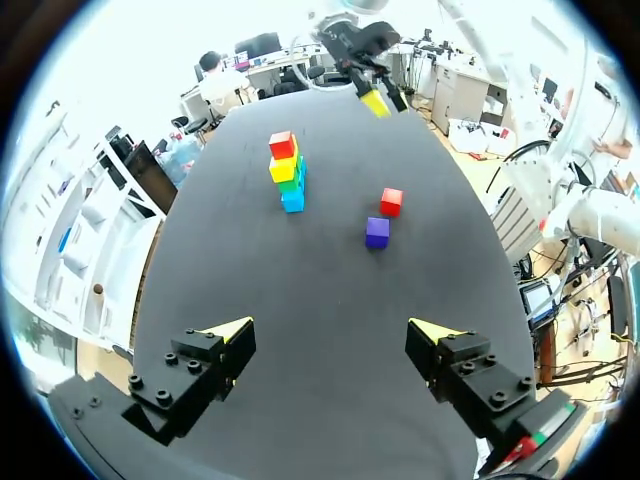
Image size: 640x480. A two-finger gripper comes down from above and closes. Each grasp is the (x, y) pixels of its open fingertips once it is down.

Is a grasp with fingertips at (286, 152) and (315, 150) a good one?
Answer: No

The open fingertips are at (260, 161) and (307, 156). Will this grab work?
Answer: Yes

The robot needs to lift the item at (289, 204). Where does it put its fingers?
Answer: [[265, 161], [301, 155]]

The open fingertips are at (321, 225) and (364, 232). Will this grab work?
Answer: No

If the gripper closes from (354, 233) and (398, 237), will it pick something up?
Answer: Yes

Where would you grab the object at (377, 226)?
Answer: [[359, 234], [394, 238]]

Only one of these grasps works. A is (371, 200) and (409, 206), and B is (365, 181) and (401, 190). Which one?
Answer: A

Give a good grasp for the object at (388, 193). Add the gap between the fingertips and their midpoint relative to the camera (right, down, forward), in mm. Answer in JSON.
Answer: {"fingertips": [[375, 202], [405, 209]], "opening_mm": 50, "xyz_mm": [98, -62, 324]}

